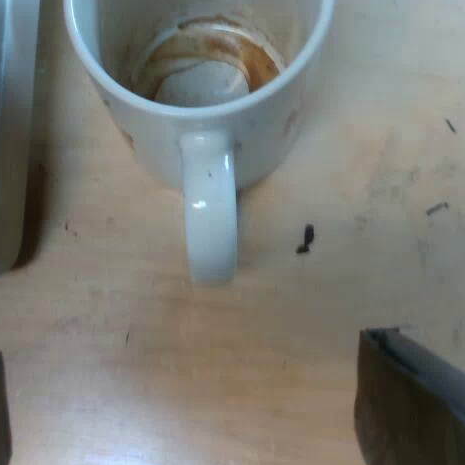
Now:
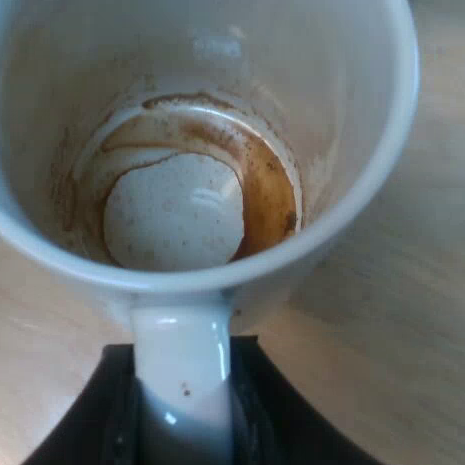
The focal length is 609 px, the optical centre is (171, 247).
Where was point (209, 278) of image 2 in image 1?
moved
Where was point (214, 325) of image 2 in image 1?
moved
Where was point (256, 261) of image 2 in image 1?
moved
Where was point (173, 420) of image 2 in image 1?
moved
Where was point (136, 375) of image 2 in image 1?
moved
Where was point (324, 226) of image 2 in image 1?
moved
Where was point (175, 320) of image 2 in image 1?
moved
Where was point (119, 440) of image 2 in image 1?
on the gripper
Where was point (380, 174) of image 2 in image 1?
moved
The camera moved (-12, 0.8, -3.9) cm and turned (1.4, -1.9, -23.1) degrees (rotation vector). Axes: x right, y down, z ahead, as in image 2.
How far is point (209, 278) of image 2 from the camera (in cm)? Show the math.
In image 1: it moved, so can't triangulate
Depth ≈ 8.8 cm
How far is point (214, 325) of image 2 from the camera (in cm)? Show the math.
In image 1: it moved, so can't triangulate
Depth ≈ 9.8 cm
